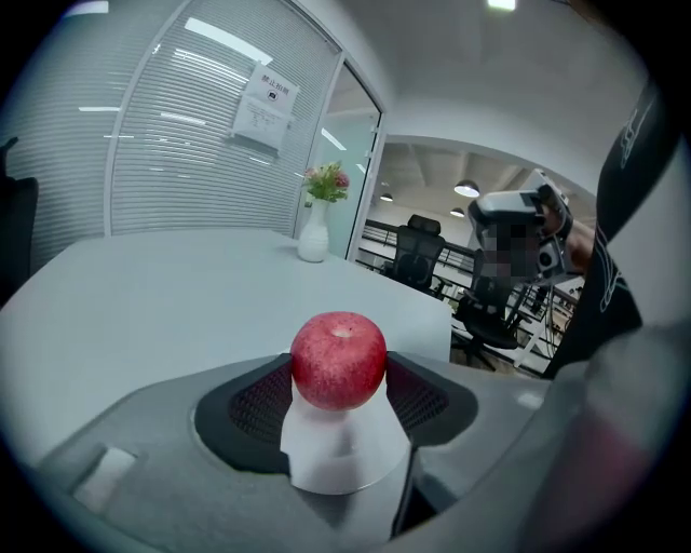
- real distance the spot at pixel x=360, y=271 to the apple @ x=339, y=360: 48.7cm
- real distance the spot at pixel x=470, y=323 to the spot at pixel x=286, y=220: 156.5cm
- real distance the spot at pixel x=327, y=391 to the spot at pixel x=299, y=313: 19.3cm
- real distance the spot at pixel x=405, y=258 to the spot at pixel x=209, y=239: 168.5cm
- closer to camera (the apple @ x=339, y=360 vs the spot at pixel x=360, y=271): The apple @ x=339, y=360
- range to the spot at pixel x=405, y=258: 171.6cm
